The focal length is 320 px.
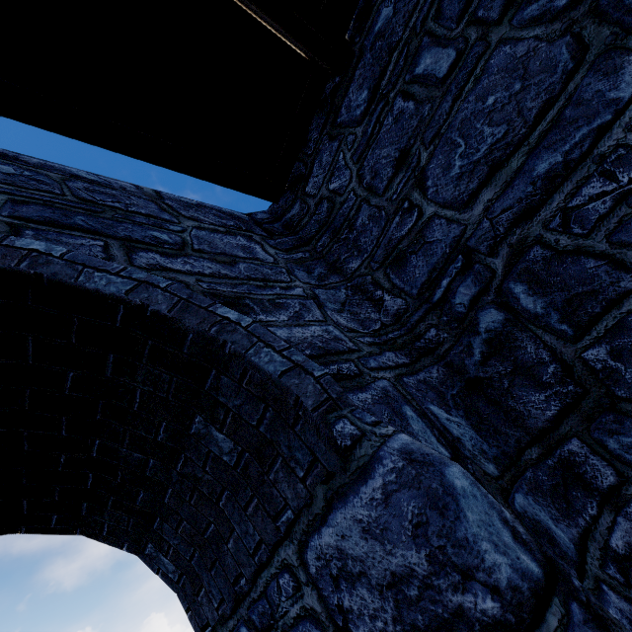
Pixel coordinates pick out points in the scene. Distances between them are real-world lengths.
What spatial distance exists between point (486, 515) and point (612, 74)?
258cm

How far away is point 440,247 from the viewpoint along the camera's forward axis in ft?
8.61

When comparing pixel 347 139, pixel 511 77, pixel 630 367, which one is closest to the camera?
pixel 630 367

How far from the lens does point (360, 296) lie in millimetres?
2979

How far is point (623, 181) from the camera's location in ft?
6.11

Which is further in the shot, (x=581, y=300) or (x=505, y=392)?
(x=505, y=392)

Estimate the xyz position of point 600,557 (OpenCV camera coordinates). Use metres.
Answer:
(1.42, 1.20, 1.57)

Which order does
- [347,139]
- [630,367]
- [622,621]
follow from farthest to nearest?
[347,139]
[630,367]
[622,621]

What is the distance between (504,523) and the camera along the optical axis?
3.60ft

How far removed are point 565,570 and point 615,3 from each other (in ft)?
9.82

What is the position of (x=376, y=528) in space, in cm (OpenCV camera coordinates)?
(22, 78, 116)

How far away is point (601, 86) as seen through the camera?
1.93 meters

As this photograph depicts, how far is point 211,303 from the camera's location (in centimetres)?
173

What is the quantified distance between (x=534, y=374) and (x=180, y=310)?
7.53 feet

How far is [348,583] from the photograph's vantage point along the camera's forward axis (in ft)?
4.10

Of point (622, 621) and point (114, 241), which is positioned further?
point (114, 241)

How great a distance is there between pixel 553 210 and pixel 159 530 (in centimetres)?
343

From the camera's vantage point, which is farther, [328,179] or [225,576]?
[328,179]

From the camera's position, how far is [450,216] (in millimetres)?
2568

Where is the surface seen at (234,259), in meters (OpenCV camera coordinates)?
(-0.68, -0.47, 2.63)

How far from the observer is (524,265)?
2209 millimetres

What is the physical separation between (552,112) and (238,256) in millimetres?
2473

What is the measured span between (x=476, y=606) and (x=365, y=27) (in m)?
4.35
